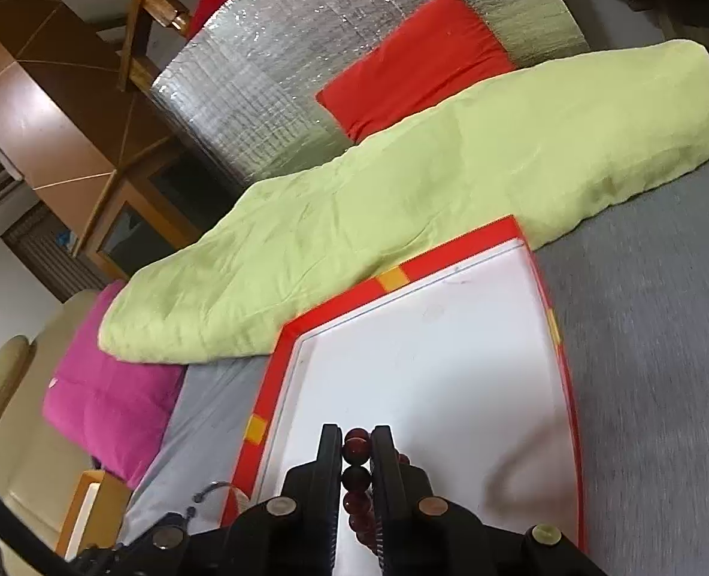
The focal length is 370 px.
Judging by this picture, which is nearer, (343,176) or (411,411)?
(411,411)

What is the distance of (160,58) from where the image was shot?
86.8 centimetres

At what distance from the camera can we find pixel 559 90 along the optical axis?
0.262m

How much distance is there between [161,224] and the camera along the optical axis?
872 mm

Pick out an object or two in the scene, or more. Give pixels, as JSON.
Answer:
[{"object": "red bead bracelet", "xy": [355, 475]}]

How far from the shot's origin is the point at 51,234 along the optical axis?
341.2 centimetres

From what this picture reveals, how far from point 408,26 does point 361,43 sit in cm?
12.4

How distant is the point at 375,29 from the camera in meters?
0.678

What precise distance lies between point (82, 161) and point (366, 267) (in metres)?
0.939

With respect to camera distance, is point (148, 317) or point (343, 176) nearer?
point (148, 317)

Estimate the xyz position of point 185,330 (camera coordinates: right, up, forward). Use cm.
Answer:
(-21.5, -4.9, 43.1)

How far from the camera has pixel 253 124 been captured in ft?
2.893

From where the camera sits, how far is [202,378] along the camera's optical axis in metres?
0.519

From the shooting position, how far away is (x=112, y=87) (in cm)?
83.5

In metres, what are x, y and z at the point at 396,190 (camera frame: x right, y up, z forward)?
(0.040, 0.096, 0.351)

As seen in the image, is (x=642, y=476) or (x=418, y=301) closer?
(x=642, y=476)

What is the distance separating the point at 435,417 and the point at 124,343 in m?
0.487

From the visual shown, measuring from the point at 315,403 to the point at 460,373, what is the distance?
0.140 m
